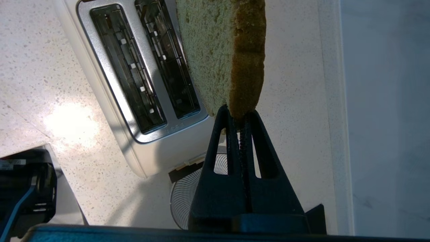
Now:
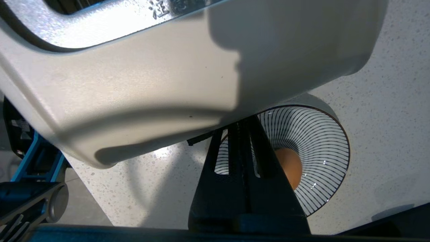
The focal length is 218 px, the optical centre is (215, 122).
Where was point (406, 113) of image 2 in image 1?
[281, 153]
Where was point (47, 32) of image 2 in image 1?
[142, 137]
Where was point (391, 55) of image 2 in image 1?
[265, 124]
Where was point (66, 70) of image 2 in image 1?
[145, 145]
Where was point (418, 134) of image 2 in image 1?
[291, 165]
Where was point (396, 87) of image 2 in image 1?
[272, 139]
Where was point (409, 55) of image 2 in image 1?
[273, 123]
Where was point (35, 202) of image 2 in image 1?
out of view
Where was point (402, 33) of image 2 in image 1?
[267, 113]
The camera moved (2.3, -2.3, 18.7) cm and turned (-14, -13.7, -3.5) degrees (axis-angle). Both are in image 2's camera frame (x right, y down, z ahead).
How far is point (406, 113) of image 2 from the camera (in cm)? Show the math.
Match in image 1: (281, 153)
Lens distortion: small
Corrected for the turn = (281, 153) rotated by (14, 13.7, 3.5) degrees = (342, 106)
Disparity in x = 342 − 406 = -64 px
Pixels from centre = 342 − 215 = 127 px
Depth = (focal length × move right − pixels from centre × move ahead) / disparity = (218 × 2.3 − 127 × 18.7) / (-64) = (501.4 − 2374.9) / (-64) = -1873.5 / (-64) = 29.3 cm
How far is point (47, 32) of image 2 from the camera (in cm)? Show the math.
Match in image 1: (142, 137)
Lens distortion: small
Corrected for the turn = (142, 137) rotated by (14, 13.7, 3.5) degrees = (197, 81)
Disparity in x = 197 − 47 = 150 px
Pixels from centre = 197 − 215 = -18 px
Depth = (focal length × move right − pixels from centre × move ahead) / disparity = (218 × 2.3 − (-18) × 18.7) / 150 = (501.4 − (-336.6)) / 150 = 838 / 150 = 5.6 cm
